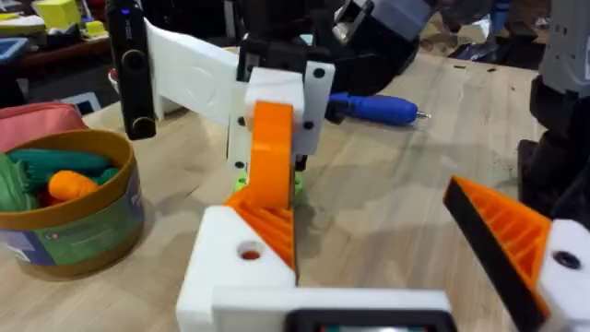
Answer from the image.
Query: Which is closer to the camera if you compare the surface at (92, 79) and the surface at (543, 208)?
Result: The surface at (543, 208) is closer.
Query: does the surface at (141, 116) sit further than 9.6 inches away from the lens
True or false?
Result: True
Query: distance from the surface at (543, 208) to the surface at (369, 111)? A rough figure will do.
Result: Around 11 inches.
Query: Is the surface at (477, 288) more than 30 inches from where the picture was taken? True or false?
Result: False
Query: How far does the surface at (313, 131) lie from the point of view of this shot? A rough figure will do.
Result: The camera is 10 inches from the surface at (313, 131).
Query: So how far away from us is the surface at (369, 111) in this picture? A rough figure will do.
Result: The surface at (369, 111) sits about 23 inches away.
